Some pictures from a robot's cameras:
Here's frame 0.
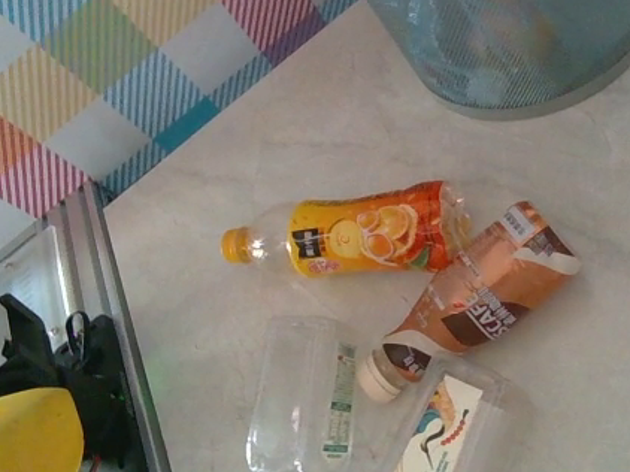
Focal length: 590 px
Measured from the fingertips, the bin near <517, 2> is 33.3 centimetres away.
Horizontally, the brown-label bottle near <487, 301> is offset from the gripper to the right.
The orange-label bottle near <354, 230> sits 33.3 centimetres from the gripper's fingertips.
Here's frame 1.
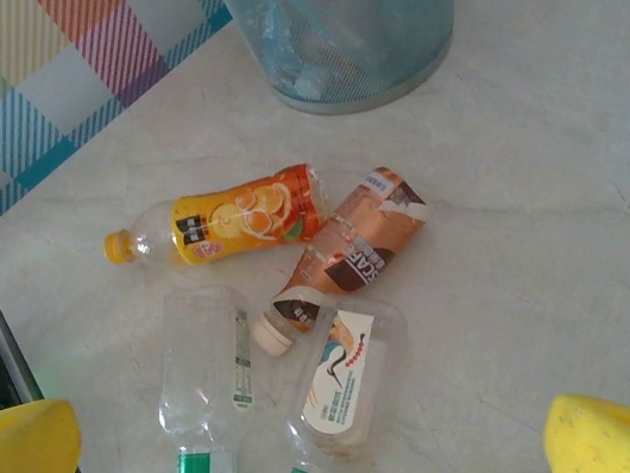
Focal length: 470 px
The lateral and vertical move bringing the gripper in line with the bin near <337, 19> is 2.4 centimetres right and 7.1 centimetres up.
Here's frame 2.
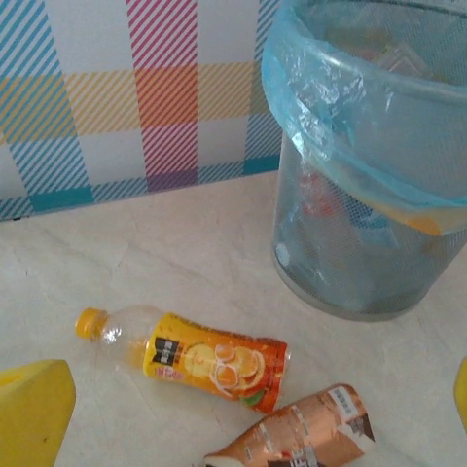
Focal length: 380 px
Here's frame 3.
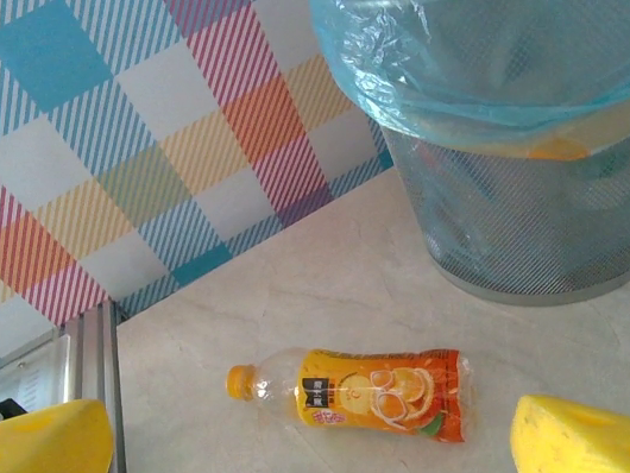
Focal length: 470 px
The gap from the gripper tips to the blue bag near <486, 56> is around 22.7 centimetres.
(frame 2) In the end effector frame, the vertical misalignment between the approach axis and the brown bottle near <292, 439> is 20.2 centimetres down.
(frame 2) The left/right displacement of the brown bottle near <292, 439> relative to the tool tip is 2.5 centimetres right.
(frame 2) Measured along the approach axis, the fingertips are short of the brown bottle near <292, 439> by 12.8 centimetres.
